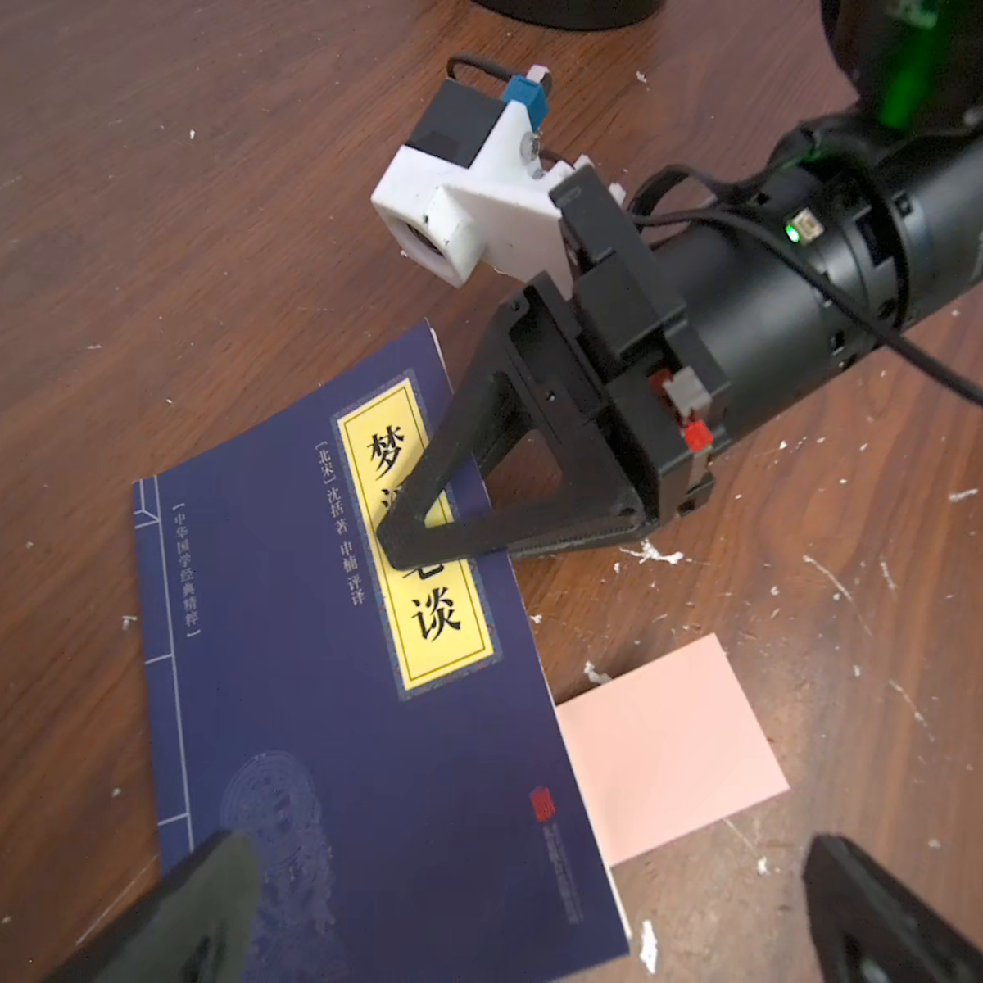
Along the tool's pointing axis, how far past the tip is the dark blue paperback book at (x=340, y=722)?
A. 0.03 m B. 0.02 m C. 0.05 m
C
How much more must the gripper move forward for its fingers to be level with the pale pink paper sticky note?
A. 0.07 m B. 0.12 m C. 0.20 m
A
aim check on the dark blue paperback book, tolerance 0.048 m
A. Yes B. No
B
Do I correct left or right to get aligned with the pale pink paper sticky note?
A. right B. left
A
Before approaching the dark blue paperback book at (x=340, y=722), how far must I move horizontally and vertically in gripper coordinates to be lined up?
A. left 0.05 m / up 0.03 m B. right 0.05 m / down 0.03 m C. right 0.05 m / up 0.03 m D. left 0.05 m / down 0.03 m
D
